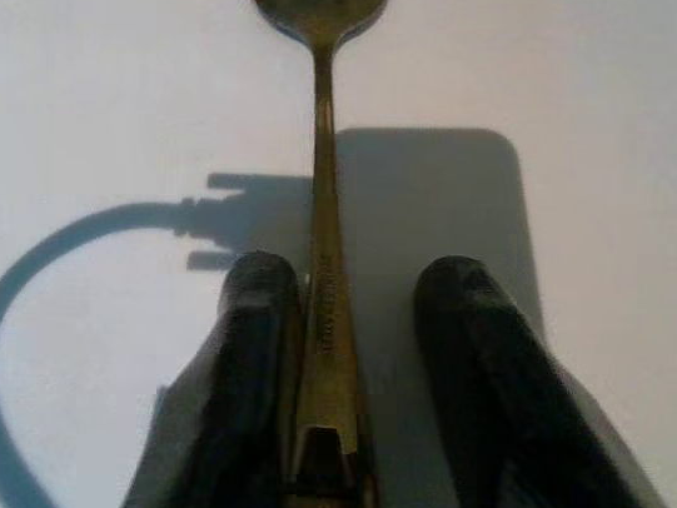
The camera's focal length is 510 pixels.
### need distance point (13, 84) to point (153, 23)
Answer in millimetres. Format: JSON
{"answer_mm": 41}

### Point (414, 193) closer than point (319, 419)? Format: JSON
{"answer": false}

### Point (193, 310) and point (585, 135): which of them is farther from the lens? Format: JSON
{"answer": "point (585, 135)"}

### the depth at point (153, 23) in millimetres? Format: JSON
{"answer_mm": 139}

